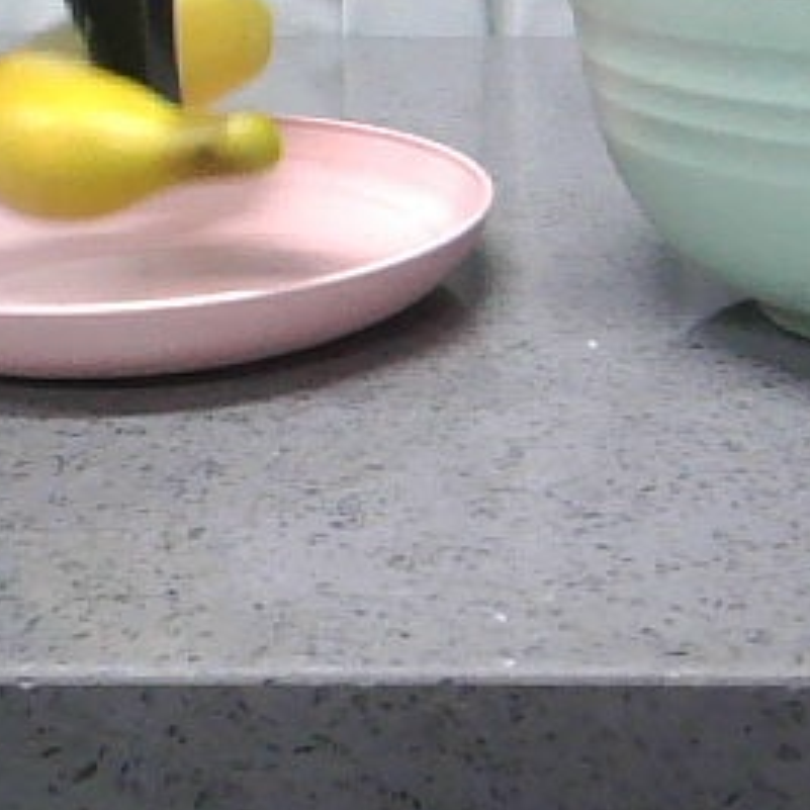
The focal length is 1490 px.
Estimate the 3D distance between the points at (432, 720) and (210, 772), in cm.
4.0
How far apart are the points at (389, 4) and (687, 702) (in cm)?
65.5
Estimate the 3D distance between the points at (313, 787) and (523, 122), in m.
0.647
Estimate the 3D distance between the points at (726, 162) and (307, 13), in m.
0.558
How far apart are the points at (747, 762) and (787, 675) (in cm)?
1.8
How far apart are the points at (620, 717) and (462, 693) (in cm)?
2.7
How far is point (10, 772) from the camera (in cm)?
25.8
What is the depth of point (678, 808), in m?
0.260
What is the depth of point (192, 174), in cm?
32.3
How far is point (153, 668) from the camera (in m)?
0.251
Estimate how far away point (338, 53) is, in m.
0.840
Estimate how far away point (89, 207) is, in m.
0.330
